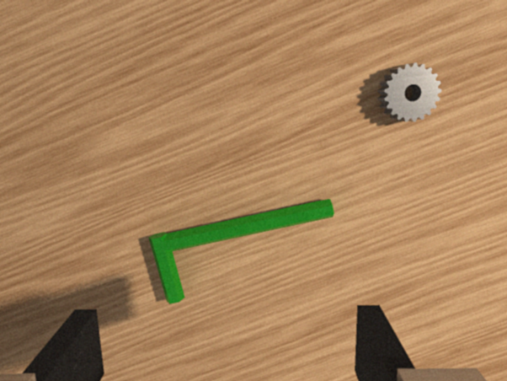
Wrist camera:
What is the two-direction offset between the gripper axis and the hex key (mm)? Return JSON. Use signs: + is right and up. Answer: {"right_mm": -6, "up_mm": 6}
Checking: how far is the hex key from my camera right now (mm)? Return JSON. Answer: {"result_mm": 205}
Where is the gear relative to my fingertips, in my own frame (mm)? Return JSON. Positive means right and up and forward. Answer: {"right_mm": 79, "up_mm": 68, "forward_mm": 83}
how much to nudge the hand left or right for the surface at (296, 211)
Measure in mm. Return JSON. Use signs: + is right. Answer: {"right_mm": 27}
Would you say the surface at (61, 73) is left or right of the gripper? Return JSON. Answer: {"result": "left"}
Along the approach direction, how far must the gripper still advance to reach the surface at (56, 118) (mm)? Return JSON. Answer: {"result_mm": 86}
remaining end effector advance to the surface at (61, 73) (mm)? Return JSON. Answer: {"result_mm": 86}
